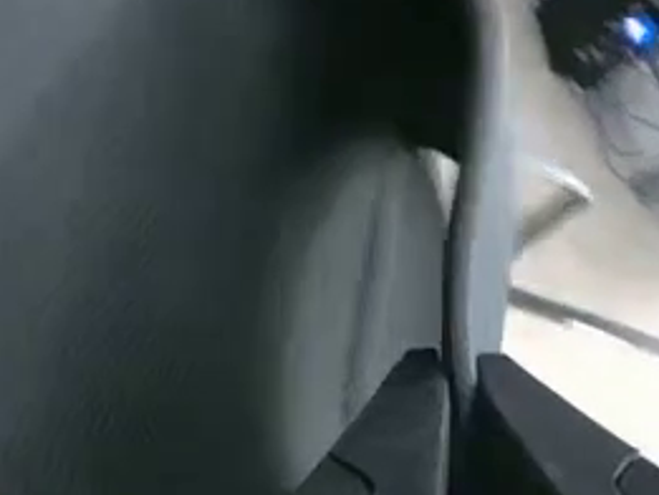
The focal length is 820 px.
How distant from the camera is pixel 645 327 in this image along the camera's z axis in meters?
2.707

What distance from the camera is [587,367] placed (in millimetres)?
2367

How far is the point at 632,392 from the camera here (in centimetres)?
244.2

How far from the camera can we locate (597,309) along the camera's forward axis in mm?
2590

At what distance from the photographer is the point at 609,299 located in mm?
2668

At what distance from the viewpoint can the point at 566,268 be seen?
102.56 inches

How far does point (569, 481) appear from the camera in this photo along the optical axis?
0.229 feet

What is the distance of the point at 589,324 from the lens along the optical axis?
2.509m
